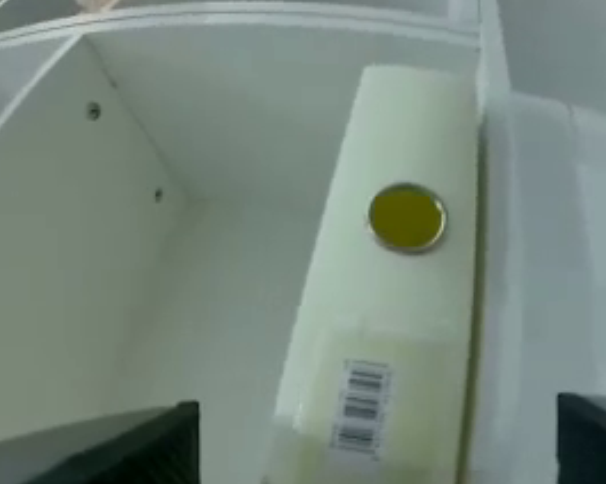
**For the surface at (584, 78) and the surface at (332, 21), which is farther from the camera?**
The surface at (584, 78), I'd say.

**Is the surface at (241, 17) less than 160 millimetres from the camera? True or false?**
false

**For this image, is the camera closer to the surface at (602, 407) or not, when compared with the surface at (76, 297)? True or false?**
true

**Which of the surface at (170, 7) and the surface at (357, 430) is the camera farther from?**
The surface at (170, 7).

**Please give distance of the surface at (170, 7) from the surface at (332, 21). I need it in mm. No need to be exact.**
Straight line: 131 millimetres.

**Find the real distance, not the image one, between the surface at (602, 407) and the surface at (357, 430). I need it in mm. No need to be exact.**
My estimate is 63 millimetres.

